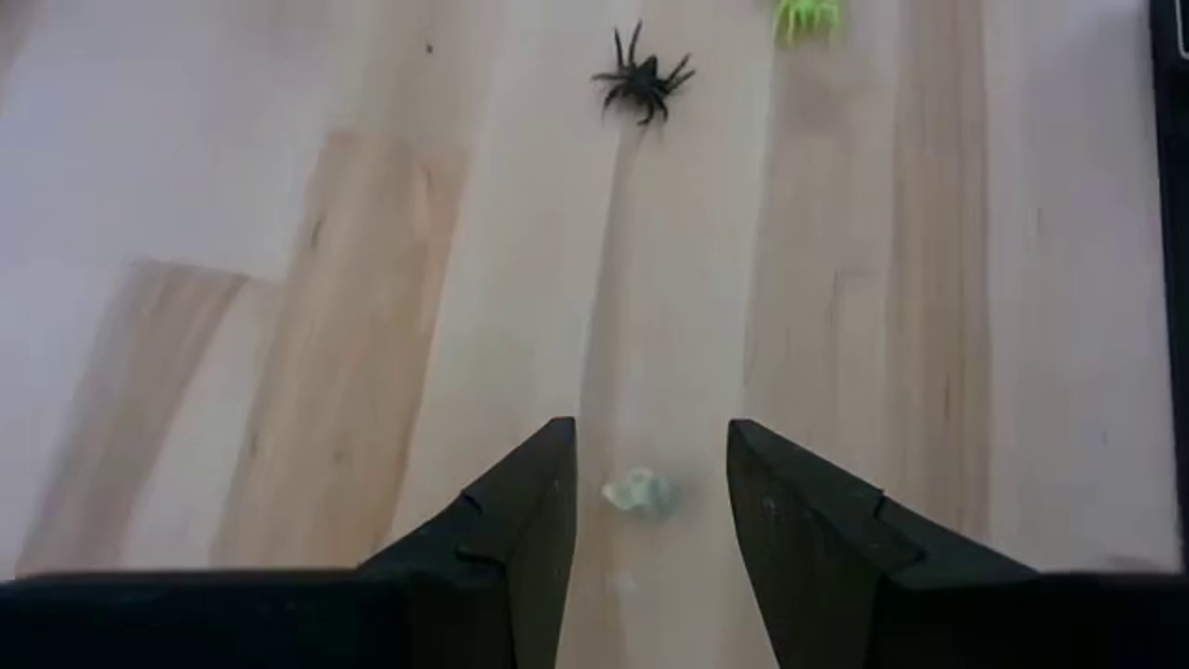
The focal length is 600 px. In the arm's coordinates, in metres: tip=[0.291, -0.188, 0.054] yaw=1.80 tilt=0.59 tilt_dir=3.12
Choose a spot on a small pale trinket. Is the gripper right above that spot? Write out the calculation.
Small pale trinket: pixel (636, 491)
Where the gripper would land: (603, 455)
Gap right in the image ≈ 0.008 m
Gap up in the image ≈ -0.009 m
Image right, in the arm's axes = (cos(yaw), sin(yaw)) = (cos(1.80), sin(1.80)) = (-0.227, 0.974)
Image up, in the arm's axes = (-sin(yaw), cos(yaw)) = (-0.974, -0.227)
Move = gap right × image right + gap up × image up = 0.008 × (-0.227, 0.974) + (-0.009) × (-0.974, -0.227) = (0.007, 0.010) m
Goal = tip + move = (0.291, -0.188) + (0.007, 0.010) = (0.298, -0.178) m
Length of the move = √(0.007² + 0.010²) = 0.012 m
Lined up (within 0.02 m)? 0.012 < 0.02, so yes
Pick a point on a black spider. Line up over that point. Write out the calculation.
Black spider: pixel (641, 80)
Where the gripper would land: (603, 455)
Gap right in the image ≈ 0.013 m
Gap up in the image ≈ 0.116 m
Image right, in the arm's axes = (cos(yaw), sin(yaw)) = (cos(1.80), sin(1.80)) = (-0.227, 0.974)
Image up, in the arm's axes = (-sin(yaw), cos(yaw)) = (-0.974, -0.227)
Move = gap right × image right + gap up × image up = 0.013 × (-0.227, 0.974) + 0.116 × (-0.974, -0.227) = (-0.116, -0.014) m
Goal = tip + move = (0.291, -0.188) + (-0.116, -0.014) = (0.175, -0.202) m
Length of the move = √((-0.116)² + (-0.014)²) = 0.117 m
Already lined up (within 0.02 m)? 0.117 ≥ 0.02, so no
